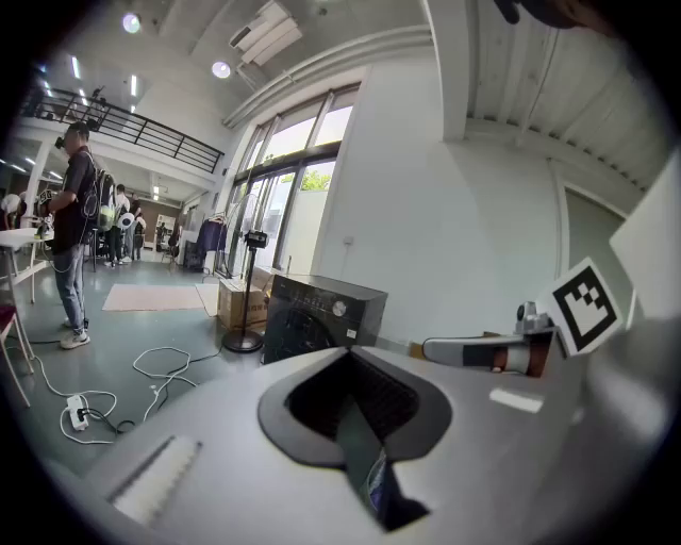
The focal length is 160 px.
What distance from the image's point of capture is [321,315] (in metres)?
0.717

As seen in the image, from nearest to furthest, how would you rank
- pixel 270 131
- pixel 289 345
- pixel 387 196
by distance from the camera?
1. pixel 289 345
2. pixel 387 196
3. pixel 270 131

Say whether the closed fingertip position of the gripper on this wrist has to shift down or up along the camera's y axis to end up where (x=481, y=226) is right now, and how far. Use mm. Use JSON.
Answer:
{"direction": "up", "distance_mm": 411}

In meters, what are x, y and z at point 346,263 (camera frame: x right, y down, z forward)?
(0.024, -0.080, 1.510)

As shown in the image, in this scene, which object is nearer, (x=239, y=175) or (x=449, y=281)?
(x=449, y=281)

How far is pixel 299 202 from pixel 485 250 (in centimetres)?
236.8

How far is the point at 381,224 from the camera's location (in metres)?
1.375

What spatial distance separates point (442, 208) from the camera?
1.144 meters

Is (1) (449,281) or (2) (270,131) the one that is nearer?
(1) (449,281)

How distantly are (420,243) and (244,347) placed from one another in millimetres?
1793

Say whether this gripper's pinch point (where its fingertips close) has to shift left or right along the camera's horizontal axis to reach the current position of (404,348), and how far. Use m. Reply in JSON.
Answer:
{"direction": "right", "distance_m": 0.427}

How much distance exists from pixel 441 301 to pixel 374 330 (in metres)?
0.623

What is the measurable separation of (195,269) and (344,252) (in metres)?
3.843

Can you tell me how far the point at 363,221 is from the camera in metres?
1.456

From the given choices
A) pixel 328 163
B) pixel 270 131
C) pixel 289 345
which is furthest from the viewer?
pixel 270 131

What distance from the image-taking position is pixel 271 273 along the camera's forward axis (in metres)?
1.864

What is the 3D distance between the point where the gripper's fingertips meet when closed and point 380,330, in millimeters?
1326

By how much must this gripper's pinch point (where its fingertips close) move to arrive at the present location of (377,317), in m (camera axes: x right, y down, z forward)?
(0.185, 0.213, 0.787)

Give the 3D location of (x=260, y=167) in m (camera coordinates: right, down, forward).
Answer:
(-1.731, -2.162, 2.750)

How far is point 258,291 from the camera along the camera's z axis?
1681 millimetres

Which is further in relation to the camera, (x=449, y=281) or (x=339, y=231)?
(x=339, y=231)

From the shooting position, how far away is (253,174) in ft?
9.429

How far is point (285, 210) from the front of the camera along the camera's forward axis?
92.25 inches

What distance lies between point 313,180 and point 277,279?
194.7 centimetres

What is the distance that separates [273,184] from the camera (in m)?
2.626

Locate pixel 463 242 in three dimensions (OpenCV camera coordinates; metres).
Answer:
(0.925, -0.231, 1.064)

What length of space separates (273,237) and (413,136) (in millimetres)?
2350
